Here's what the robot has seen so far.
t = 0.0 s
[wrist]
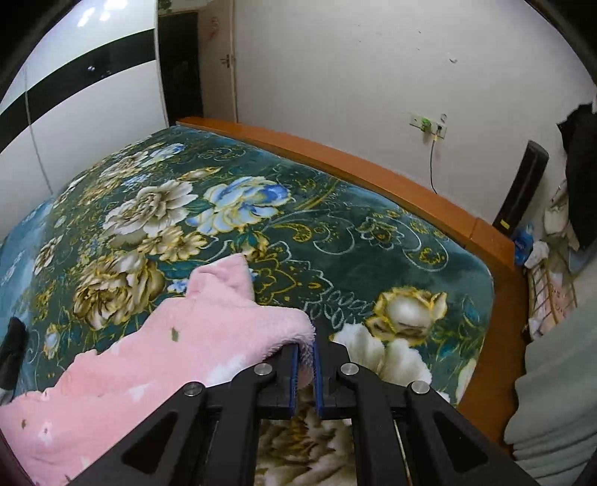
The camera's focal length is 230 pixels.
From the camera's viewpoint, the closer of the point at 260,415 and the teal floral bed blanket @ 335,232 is the point at 260,415.
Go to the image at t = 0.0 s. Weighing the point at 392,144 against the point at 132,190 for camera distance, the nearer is the point at 132,190.
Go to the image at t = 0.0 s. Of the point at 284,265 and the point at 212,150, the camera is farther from the point at 212,150.
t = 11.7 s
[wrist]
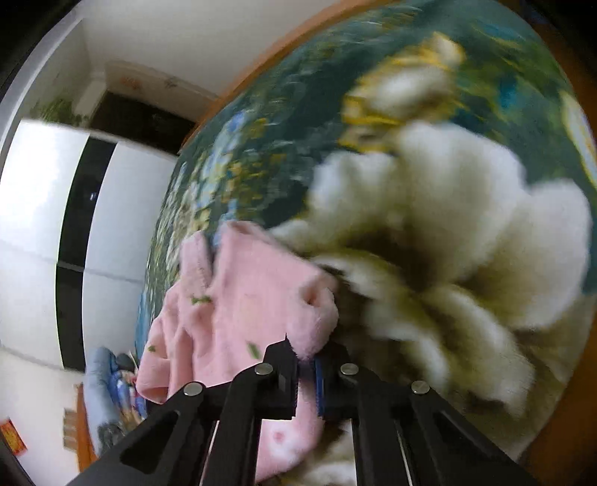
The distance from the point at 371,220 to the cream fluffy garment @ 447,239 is 44 millimetres.
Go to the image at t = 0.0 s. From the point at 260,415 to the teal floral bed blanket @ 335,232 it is 321 millimetres.
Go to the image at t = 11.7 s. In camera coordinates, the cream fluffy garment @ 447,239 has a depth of 87 millimetres.
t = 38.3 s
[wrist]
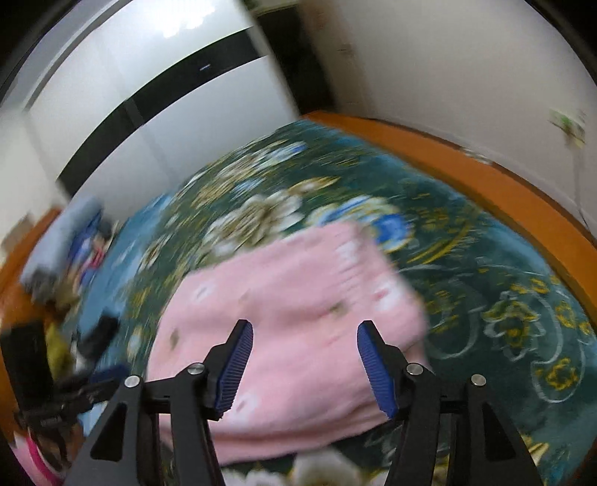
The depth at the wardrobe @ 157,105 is 1112 millimetres.
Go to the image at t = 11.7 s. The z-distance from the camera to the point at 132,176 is 1308 millimetres.
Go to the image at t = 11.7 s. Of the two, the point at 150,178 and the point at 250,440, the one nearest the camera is the point at 250,440.
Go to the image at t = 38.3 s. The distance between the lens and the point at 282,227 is 442 millimetres.
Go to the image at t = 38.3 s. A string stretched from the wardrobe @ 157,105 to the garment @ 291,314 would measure 1824 millimetres.
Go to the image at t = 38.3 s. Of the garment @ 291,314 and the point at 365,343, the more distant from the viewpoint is the garment @ 291,314.
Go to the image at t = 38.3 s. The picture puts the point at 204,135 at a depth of 1384 millimetres.
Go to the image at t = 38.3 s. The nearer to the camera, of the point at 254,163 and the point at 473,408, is the point at 473,408.
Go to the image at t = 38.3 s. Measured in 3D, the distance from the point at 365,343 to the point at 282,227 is 361 millimetres.
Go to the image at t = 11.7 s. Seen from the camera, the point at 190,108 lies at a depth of 2301 millimetres.
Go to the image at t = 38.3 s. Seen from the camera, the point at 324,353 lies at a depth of 169 millimetres.
